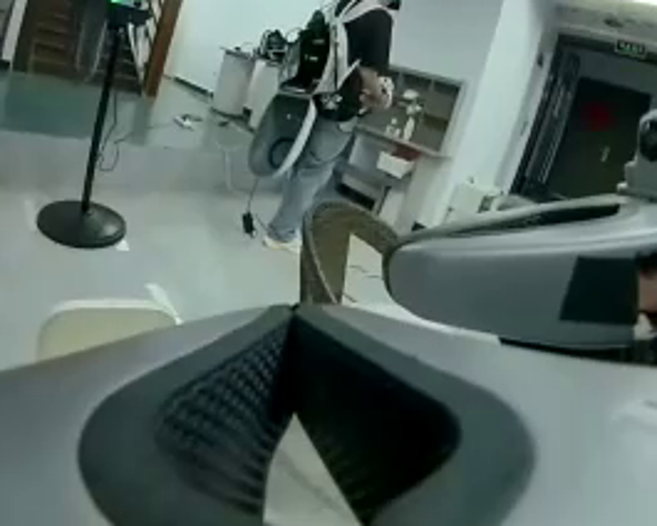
1. Estimate depth: the spot at pixel (246, 266). [metres] Digits only.
1.87
2. Estimate depth: the spot at pixel (179, 122). [metres] Digits only.
2.82
3. Estimate depth: the spot at pixel (50, 192). [metres] Digits only.
1.67
4. Estimate depth: the spot at pixel (407, 227). [metres] Digits only.
3.10
5. Estimate depth: the spot at pixel (78, 40). [metres] Digits only.
1.09
6. Estimate depth: the spot at pixel (140, 120). [metres] Digits only.
2.48
7. What's the distance to the spot at pixel (477, 140) from the camera position in metres? Digits only.
3.06
8. I want to know how far the spot at pixel (477, 140) is from the spot at pixel (246, 266). [metres] Digits only.
2.33
